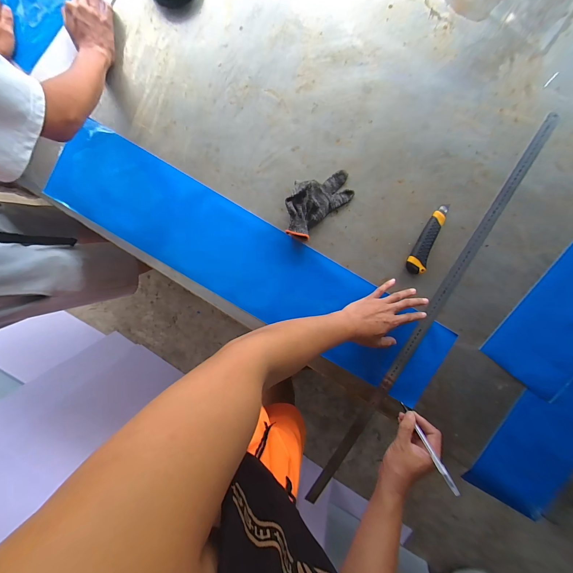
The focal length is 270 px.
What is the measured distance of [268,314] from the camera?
2.159ft

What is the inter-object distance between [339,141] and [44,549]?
0.669 meters

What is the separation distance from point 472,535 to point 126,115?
91.38 inches

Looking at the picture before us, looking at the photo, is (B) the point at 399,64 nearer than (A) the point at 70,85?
No

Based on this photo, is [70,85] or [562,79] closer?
[70,85]

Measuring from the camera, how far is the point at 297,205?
57.1 cm

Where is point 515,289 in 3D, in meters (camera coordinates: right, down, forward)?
(0.505, 0.007, 0.591)

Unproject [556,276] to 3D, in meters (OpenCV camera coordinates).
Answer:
(0.511, -0.020, 0.505)

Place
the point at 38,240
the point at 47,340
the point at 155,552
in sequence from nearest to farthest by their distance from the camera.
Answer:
the point at 155,552 < the point at 38,240 < the point at 47,340

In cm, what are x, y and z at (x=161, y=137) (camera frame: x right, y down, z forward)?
(-27.4, -32.7, 61.4)

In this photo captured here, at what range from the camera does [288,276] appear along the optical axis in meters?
0.629

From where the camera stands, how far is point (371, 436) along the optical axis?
4.562 ft

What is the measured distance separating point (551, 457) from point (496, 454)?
13.4cm

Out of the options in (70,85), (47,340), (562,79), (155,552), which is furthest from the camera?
(47,340)

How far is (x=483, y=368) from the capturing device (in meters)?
0.605

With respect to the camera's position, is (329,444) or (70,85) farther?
(329,444)

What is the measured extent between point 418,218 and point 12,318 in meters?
0.913

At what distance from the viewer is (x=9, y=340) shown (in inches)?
46.71

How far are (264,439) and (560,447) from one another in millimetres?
693

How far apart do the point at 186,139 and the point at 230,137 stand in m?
0.100

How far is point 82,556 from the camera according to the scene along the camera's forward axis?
0.412 ft

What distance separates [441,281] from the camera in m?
0.604

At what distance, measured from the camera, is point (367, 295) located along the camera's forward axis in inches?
22.91
